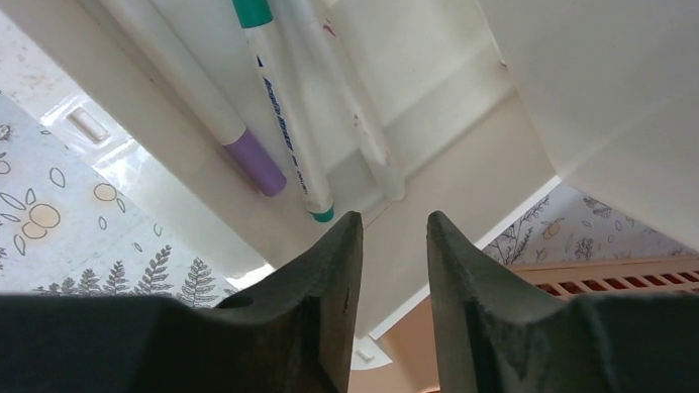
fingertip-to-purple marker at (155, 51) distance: 11.1 cm
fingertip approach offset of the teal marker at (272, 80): 5.9 cm
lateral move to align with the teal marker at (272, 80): Left: 5.0 cm
